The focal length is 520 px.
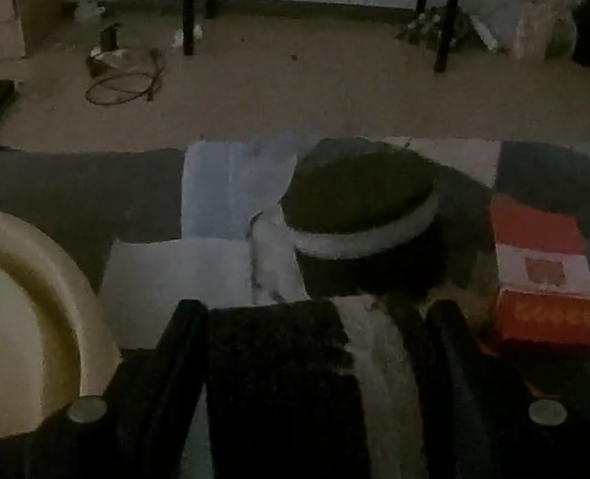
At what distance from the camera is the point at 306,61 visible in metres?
1.64

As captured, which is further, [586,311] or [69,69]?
[69,69]

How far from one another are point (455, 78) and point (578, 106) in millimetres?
461

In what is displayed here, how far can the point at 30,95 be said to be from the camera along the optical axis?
52.46 inches

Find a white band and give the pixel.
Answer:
(395, 427)

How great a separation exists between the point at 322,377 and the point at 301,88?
1466mm

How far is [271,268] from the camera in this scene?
0.894ft

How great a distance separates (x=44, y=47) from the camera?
158.9cm

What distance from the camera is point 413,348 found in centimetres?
9.9

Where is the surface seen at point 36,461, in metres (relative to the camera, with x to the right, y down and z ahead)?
(-0.039, 0.034, 0.067)

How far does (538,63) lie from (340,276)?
2.03 meters

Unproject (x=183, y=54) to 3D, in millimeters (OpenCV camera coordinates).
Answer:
(-365, -591, 1590)

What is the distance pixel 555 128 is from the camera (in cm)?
146.0

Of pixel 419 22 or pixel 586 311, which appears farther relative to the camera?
pixel 419 22

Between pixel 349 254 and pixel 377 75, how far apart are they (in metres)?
1.50

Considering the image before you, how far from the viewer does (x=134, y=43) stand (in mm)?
1631

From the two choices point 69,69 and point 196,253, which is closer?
point 196,253

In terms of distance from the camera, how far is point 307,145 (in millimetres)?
342
